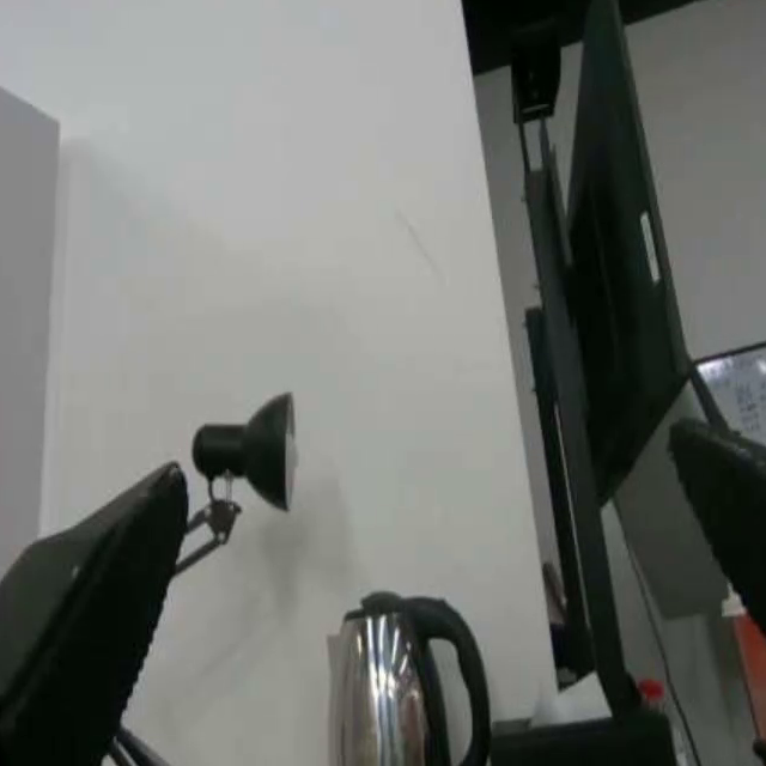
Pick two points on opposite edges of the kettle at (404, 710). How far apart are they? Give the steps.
Real size ≈ 19.9 cm
Opposite edges: (328, 712), (488, 709)
Apparent size = √((488 − 328)² + (712 − 709)²) = 160 px
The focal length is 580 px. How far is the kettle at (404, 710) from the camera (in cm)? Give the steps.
Distance from the camera = focal length × real size ÷ apparent size = 580 × 19.9 ÷ 160 = 72.1 cm
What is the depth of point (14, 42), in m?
1.158
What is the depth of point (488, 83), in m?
3.170
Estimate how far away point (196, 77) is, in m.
1.035
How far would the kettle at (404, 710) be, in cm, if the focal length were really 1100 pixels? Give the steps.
Distance from the camera = focal length × real size ÷ apparent size = 1100 × 19.9 ÷ 160 = 136.8 cm
